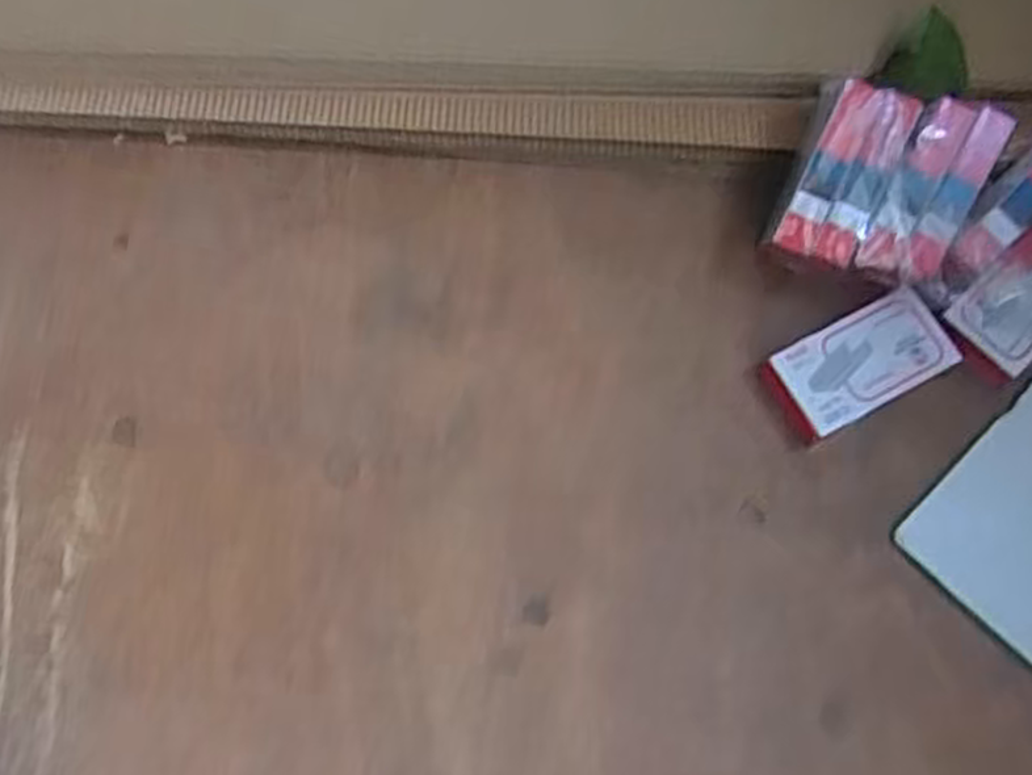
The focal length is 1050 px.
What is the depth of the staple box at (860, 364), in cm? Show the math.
Endpoints: (781, 407), (937, 320)
True size ≈ 7.2 cm
Apparent size = √((937 - 781)² + (407 - 320)²) = 179 px
Depth = focal length · true size / apparent size = 1050 · 7.2 / 179 = 42.2 cm
